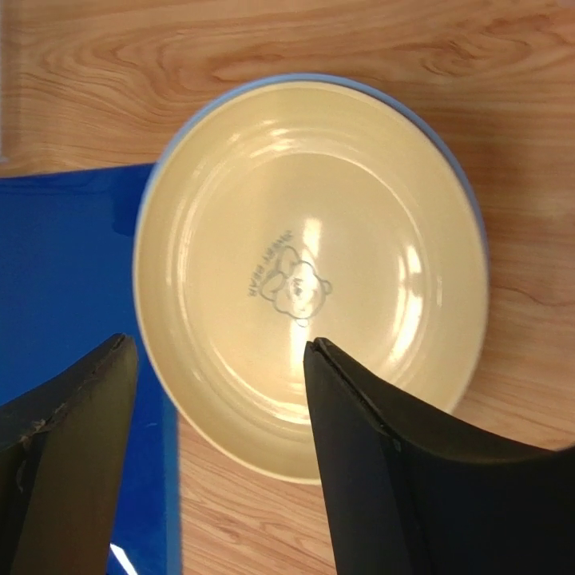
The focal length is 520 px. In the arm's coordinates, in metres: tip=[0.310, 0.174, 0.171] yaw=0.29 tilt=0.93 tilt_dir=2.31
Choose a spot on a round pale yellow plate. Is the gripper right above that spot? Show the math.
Round pale yellow plate: pixel (386, 216)
Going straight down, the gripper lands at: (362, 299)
Error right in the picture ≈ 0.013 m
Error up in the picture ≈ 0.043 m
Picture right, in the arm's axes = (cos(yaw), sin(yaw)) = (cos(0.29), sin(0.29)) = (0.958, 0.286)
Picture up, in the arm's axes = (-sin(yaw), cos(yaw)) = (-0.286, 0.958)
Move = error right * picture right + error up * picture up = 0.013 * (0.958, 0.286) + 0.043 * (-0.286, 0.958) = (0.000, 0.045) m
Goal = tip + move = (0.310, 0.174) + (0.000, 0.045) = (0.310, 0.219) m
Length of the move = sqrt(0.000^2 + 0.045^2) = 0.045 m
Lined up (within 0.02 m)? 0.045 >= 0.02, so no
